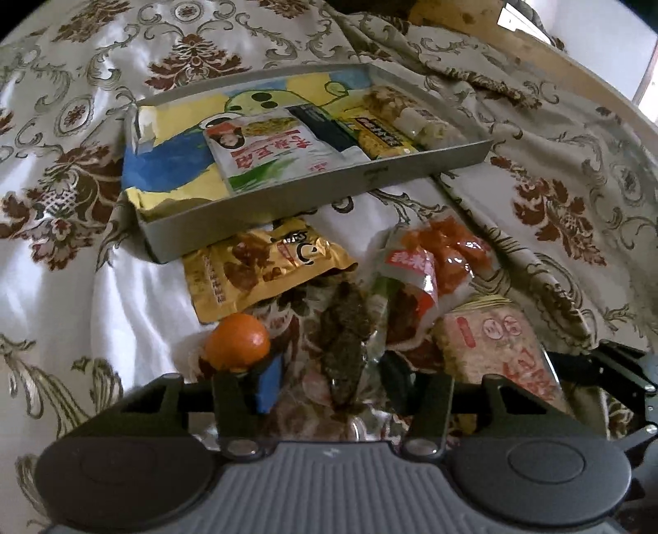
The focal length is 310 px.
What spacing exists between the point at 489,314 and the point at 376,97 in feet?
0.931

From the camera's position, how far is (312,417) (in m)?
0.136

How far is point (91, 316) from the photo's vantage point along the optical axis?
0.385 ft

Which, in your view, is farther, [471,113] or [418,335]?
[471,113]

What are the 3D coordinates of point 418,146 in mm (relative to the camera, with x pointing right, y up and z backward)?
(92, 150, -298)

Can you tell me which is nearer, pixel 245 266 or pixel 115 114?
pixel 245 266

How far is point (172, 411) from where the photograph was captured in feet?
0.226

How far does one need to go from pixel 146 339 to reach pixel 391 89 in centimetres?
36.8

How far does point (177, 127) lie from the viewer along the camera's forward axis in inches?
10.74

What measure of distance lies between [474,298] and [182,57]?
20.39 inches

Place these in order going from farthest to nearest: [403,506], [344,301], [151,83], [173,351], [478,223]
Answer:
1. [151,83]
2. [478,223]
3. [344,301]
4. [173,351]
5. [403,506]

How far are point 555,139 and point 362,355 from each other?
428mm

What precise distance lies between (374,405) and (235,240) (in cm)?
13.4

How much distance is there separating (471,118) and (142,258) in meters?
0.411

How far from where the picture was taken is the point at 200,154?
0.249 meters

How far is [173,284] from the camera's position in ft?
0.551

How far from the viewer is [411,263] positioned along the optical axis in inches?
6.28

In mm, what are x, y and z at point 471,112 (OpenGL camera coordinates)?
(191, 237, -340)

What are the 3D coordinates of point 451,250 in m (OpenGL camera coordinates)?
(0.080, 0.023, -0.194)

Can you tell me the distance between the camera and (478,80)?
0.375 metres

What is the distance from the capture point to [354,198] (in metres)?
0.241

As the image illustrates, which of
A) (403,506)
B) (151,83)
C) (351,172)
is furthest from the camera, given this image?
(151,83)

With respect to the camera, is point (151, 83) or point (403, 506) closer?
point (403, 506)
